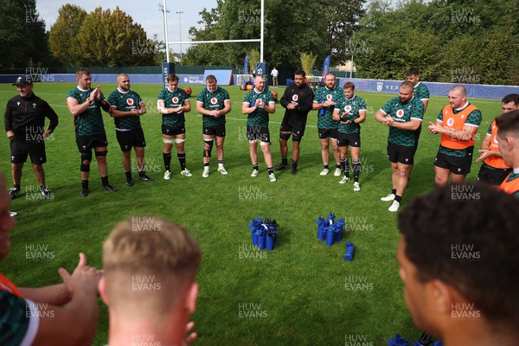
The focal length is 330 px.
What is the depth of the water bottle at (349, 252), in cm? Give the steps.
Opposite edges: (350, 241), (348, 261)
Physical size ≈ 31.2 cm
Apparent size = √((350 - 348)² + (261 - 241)²) = 20 px
Depth = focal length · physical size / apparent size = 330 · 31.2 / 20 = 514.8 cm
